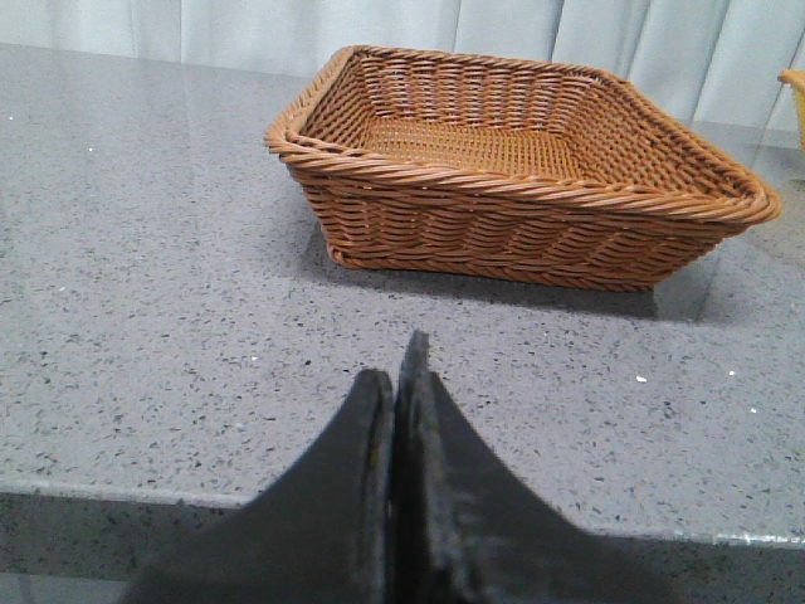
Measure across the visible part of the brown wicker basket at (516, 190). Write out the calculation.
Actual size ~ 23.2 cm
Opposite edges: (268, 148), (775, 192)
Apparent size = sqrt((775 - 268)**2 + (192 - 148)**2) = 509 px
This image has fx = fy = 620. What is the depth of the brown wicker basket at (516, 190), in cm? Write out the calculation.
Distance = focal length * actual size / apparent size = 620 * 23.2 / 509 = 28.3 cm
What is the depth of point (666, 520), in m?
0.193
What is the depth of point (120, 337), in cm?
24.7
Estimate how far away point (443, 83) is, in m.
0.558
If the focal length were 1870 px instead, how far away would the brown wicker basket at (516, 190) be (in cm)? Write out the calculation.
Distance = focal length * actual size / apparent size = 1870 * 23.2 / 509 = 85.2 cm
